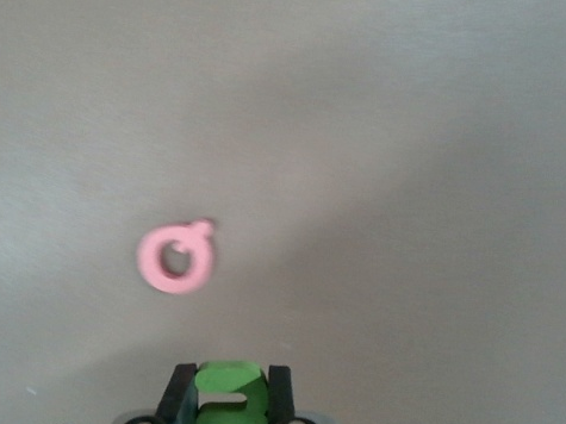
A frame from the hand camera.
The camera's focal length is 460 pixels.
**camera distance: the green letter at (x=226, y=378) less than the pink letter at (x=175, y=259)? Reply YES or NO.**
YES

